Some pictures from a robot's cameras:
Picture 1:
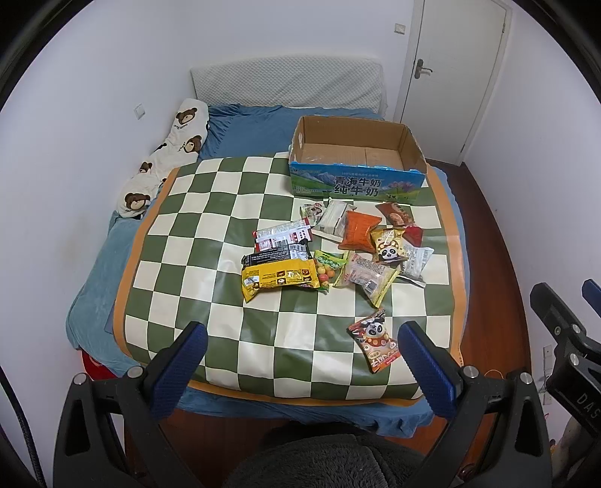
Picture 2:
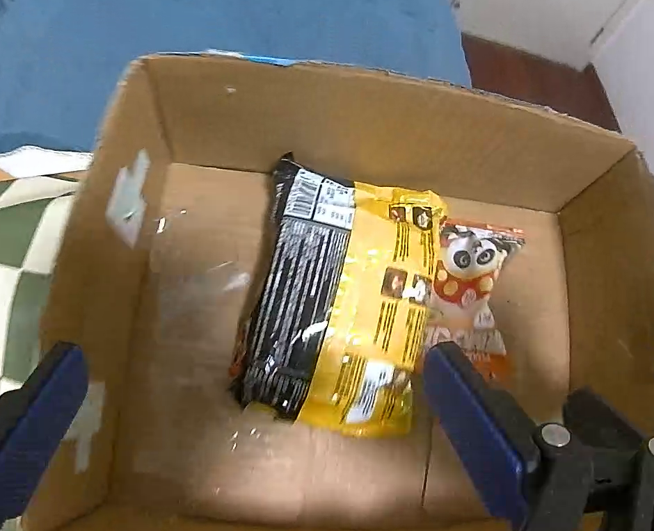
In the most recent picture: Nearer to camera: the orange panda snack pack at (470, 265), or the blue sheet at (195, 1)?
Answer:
orange panda snack pack
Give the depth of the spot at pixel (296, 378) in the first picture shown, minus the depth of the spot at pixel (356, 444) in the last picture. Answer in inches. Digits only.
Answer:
5.9
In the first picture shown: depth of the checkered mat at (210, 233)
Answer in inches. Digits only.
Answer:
20.6
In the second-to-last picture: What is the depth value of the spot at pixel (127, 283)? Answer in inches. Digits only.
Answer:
18.2
